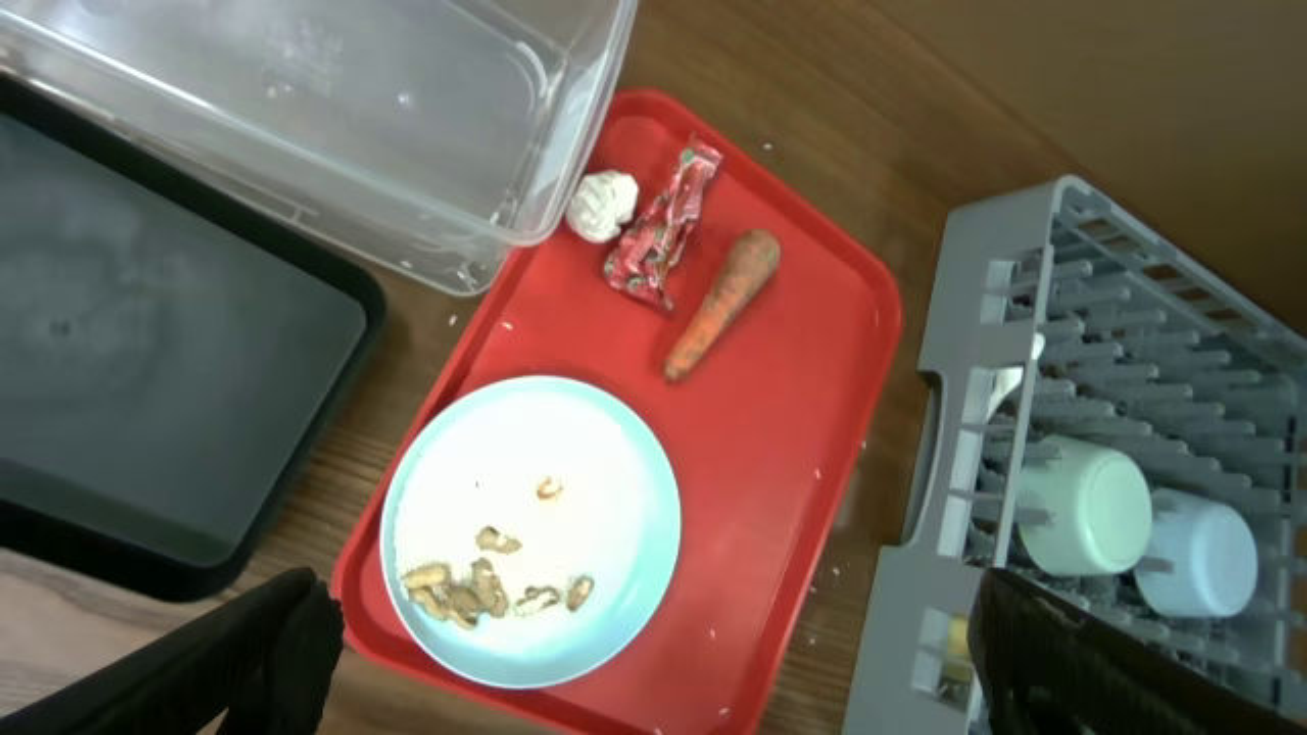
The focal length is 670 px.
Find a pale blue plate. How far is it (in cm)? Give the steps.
Pixel: (519, 654)
Edge pixels: (529, 378), (529, 687)
Size in the image = 687 - 378 = 309 px
True size ≈ 18.3 cm
Distance from the camera = focal length * true size / size in the image = 670 * 18.3 / 309 = 39.7 cm
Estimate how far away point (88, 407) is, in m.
0.331
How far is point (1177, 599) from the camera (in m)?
0.559
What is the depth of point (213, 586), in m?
0.330
